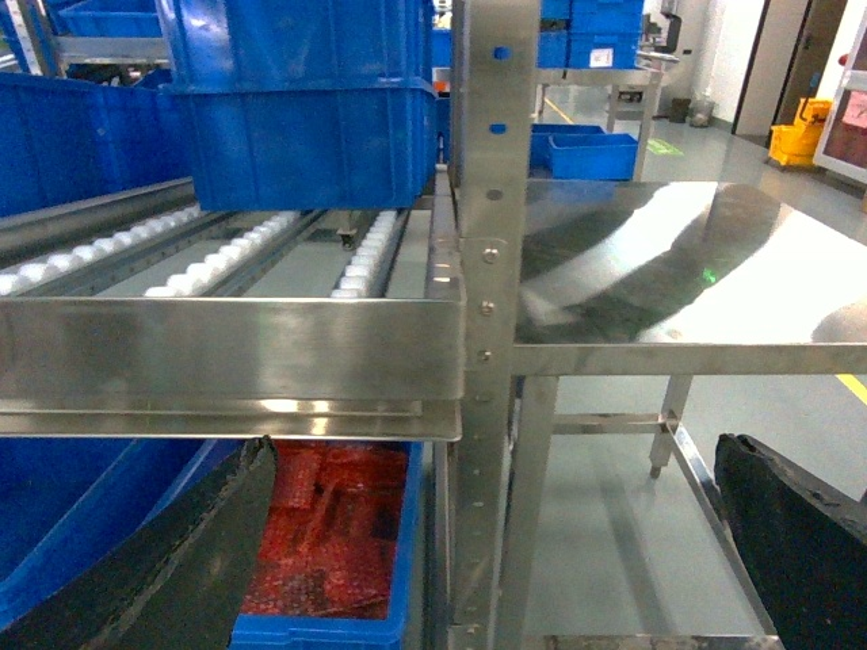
The approach depth from the fingertips to the rack post seen at (x=487, y=339) is about 33.5 centimetres.
